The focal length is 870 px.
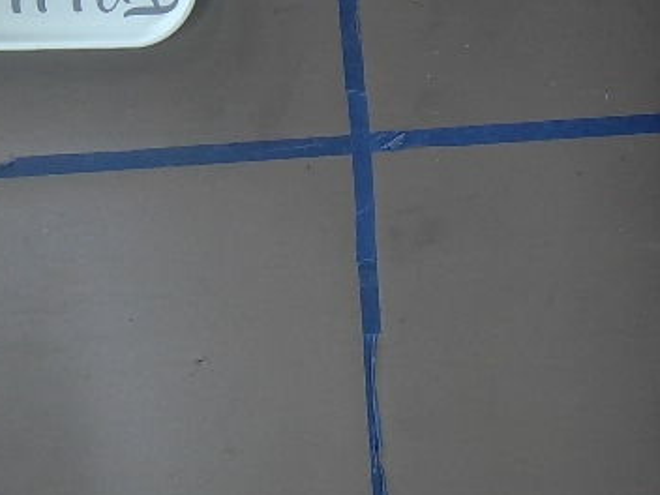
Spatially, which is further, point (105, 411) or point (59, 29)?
point (105, 411)

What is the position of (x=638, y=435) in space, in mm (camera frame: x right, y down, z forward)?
(172, 105, 474)

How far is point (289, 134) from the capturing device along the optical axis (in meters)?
0.45

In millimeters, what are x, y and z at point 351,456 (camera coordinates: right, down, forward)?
(12, 115, 479)

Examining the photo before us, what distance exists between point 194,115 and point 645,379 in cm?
28.0

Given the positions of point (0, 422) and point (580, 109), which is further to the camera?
point (0, 422)

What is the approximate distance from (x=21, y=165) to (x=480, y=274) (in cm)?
24.2

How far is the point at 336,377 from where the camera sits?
471 mm

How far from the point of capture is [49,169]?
45.4cm

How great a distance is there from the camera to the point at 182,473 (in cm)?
48.2

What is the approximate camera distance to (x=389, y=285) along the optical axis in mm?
462

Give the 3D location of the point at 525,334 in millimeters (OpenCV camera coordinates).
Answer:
(106, 47, 465)

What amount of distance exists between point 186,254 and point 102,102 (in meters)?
0.09

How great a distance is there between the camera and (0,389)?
1.556 ft

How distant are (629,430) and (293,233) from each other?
21.6cm

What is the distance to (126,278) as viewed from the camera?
1.520 ft

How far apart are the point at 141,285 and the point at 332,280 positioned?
10.0 centimetres

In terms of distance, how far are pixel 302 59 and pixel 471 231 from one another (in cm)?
12.4

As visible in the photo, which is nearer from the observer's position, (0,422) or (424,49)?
(424,49)

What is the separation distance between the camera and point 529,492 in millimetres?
481

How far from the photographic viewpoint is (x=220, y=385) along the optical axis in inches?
18.62
